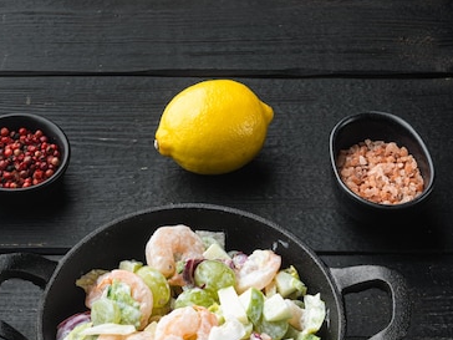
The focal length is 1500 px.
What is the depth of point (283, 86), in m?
0.997
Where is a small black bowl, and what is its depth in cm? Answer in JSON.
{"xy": [4, 192], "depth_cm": 91.3}
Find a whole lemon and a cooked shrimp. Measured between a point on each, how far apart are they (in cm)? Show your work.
Whole lemon: pixel (213, 126), depth ~ 91.4 cm
Cooked shrimp: pixel (133, 287), depth ~ 83.6 cm
Offset in the image plane ~ 11.2 cm
Depth offset = 91.4 - 83.6 = 7.8 cm
Straight-line distance = sqrt(offset in the image plane**2 + depth offset**2) = sqrt(11.2**2 + 7.8**2) = 13.6 cm
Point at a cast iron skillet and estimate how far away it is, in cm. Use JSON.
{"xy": [133, 245], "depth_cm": 87.5}
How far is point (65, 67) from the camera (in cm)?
100.1
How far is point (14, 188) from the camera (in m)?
0.920
